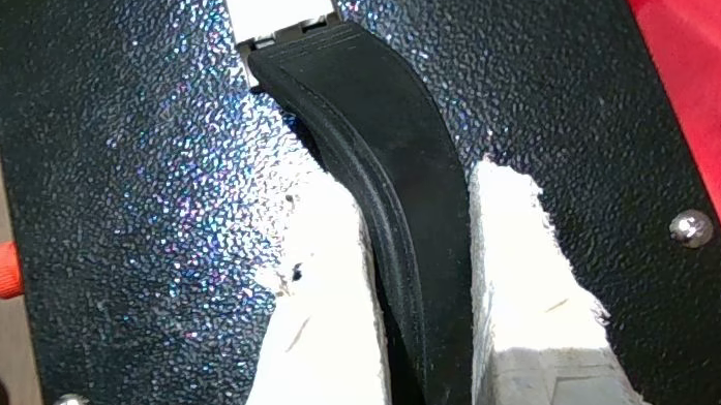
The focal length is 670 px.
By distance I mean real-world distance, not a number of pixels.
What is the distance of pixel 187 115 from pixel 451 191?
0.192 feet

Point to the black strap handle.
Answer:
(397, 211)

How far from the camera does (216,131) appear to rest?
138 mm

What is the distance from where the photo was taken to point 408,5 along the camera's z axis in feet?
0.452

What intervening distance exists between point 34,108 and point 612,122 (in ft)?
0.392

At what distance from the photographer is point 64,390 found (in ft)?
0.433

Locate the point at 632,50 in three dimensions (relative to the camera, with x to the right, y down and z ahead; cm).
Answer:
(5.3, -3.0, 13.2)

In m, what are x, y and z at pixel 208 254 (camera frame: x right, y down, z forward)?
(-0.030, 0.010, 0.133)

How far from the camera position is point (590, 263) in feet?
0.412

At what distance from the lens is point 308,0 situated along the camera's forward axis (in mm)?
132

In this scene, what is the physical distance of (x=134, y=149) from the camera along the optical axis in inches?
5.46

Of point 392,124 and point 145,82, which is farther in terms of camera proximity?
point 145,82

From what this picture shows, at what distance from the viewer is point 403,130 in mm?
117

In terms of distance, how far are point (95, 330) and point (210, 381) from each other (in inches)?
1.02

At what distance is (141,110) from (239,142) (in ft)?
0.074

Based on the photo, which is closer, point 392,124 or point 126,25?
point 392,124

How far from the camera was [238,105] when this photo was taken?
0.455ft
